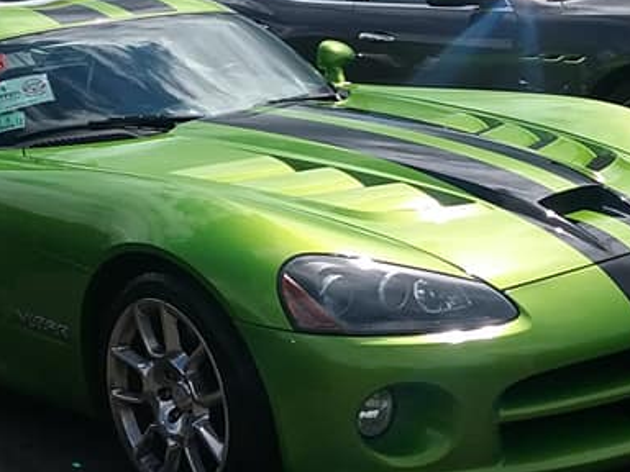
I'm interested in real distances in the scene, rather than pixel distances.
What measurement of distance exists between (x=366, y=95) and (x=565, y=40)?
1.92 m

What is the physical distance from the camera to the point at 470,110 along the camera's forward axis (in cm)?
513

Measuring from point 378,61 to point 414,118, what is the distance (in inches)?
114

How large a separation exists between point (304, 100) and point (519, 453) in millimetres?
1927

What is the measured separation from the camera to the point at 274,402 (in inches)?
143

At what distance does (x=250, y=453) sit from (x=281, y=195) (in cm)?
70

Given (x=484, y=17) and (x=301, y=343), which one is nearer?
(x=301, y=343)

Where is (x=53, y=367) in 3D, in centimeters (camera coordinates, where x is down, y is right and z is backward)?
(37, -74, -436)

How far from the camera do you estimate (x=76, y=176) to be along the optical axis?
4.33 m

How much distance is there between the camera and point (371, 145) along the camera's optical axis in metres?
4.49

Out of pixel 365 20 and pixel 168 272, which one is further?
pixel 365 20

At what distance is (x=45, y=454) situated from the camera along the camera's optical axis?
4.61 m

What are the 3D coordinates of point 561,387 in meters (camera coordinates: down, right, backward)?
(0.36, 0.58, -3.65)

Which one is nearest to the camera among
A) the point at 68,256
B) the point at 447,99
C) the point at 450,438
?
the point at 450,438

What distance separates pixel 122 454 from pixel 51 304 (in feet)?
1.78

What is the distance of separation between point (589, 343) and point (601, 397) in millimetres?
138

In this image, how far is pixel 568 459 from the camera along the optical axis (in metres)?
3.61

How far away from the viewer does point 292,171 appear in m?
4.23

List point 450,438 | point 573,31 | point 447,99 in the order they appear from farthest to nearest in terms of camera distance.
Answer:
point 573,31 > point 447,99 > point 450,438

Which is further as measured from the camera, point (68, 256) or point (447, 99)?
point (447, 99)

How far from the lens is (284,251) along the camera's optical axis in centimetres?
369

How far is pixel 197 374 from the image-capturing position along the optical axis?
12.7 ft

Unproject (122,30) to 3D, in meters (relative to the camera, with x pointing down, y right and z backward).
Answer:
(-0.69, -0.65, -5.20)
